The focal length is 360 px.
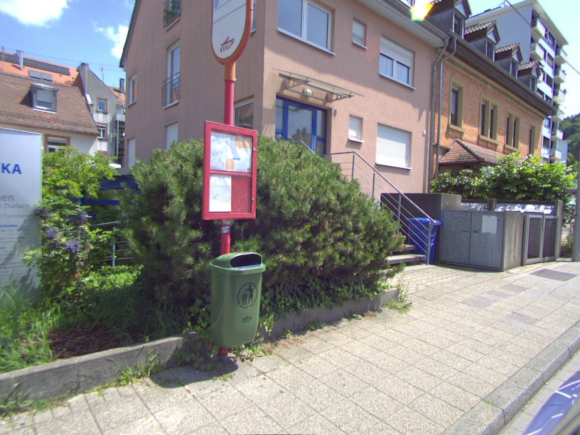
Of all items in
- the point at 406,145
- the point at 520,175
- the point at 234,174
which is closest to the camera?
the point at 234,174

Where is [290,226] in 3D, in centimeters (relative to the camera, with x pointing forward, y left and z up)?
(393, -1, -9)

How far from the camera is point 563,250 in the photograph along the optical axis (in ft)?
36.8

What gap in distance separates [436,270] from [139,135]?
517 inches

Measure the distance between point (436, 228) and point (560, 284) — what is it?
251cm

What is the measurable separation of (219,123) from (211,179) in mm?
432

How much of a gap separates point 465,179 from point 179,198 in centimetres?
1258

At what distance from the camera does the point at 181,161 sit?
3.22m

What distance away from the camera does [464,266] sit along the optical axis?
8221mm

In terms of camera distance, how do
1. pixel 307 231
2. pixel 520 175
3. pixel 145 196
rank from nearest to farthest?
pixel 145 196 → pixel 307 231 → pixel 520 175

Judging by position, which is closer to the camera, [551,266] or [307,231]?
[307,231]

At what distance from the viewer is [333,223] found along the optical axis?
387 cm

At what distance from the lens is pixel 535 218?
30.3 feet

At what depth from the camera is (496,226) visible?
800cm

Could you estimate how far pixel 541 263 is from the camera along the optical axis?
9241 millimetres

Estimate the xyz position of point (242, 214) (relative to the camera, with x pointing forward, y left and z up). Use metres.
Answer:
(3.05, 0.41, 0.03)

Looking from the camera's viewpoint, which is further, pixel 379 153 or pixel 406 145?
pixel 406 145

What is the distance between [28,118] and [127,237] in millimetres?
21943

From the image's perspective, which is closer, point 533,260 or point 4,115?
point 533,260

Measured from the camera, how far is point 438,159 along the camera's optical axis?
46.4 ft

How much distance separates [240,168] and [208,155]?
36 centimetres

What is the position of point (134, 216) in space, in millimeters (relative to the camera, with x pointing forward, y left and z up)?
(3344, 1469, 5)

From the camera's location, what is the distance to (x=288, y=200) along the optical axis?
3.37 meters
